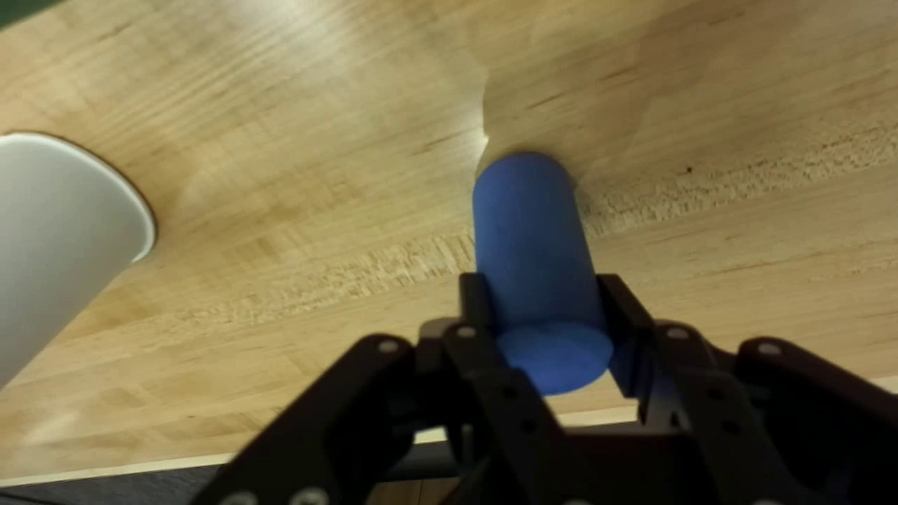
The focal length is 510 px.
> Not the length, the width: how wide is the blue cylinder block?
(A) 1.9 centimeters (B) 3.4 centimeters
(B)
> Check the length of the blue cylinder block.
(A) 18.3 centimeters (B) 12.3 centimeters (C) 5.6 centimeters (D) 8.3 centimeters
(D)
